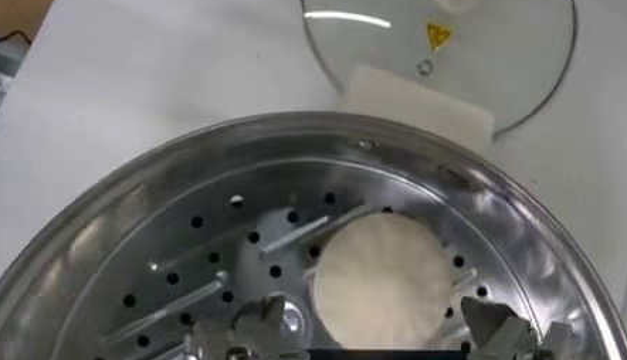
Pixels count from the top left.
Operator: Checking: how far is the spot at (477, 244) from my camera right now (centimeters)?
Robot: Depth: 26.1 cm.
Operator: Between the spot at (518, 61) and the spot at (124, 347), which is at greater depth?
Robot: The spot at (518, 61) is farther.
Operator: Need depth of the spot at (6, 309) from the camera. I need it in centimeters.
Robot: Looks like 19.2 cm.
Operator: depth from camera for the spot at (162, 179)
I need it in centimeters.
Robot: Its depth is about 22.3 cm.
